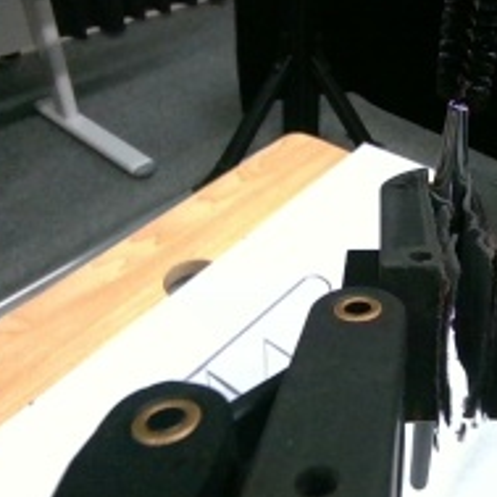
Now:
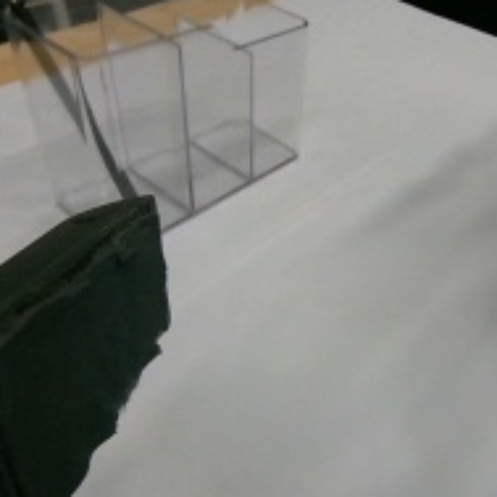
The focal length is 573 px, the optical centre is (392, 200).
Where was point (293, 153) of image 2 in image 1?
hidden
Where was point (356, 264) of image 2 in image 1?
out of view
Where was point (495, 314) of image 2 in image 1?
out of view
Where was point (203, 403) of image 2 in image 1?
out of view
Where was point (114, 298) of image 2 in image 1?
on the gripper
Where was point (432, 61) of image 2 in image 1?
hidden
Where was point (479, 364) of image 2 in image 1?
out of view
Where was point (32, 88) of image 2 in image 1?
hidden
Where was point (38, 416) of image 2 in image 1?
on the gripper
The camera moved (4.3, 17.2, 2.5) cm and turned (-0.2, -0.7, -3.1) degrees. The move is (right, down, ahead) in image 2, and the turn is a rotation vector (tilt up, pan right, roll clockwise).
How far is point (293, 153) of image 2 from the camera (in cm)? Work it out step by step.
Match in image 1: hidden, so can't triangulate
Depth: about 34.9 cm
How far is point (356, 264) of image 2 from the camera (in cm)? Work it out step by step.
Match in image 1: out of view, so can't triangulate
Depth: about 29.2 cm
